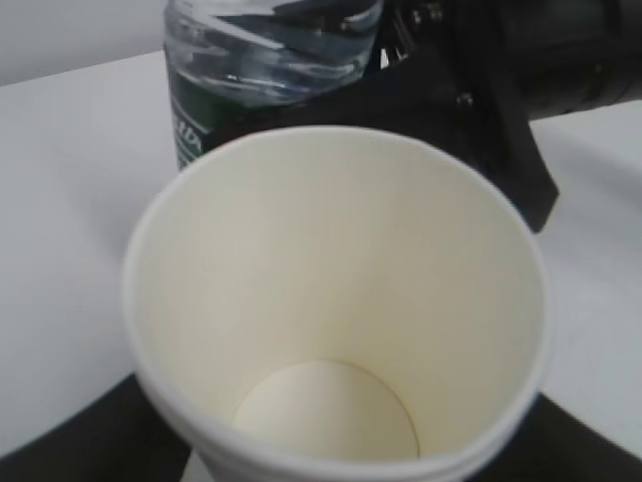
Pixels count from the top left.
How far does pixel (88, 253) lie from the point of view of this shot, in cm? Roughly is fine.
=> 25 cm from the camera.
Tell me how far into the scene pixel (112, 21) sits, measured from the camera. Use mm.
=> Close to 414 mm.
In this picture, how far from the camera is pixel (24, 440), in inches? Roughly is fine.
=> I'd estimate 7 in.
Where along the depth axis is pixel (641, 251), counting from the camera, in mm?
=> 311 mm or so.
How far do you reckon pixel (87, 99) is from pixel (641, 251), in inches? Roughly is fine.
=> ~15 in
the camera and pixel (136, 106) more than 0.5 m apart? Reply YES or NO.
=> NO
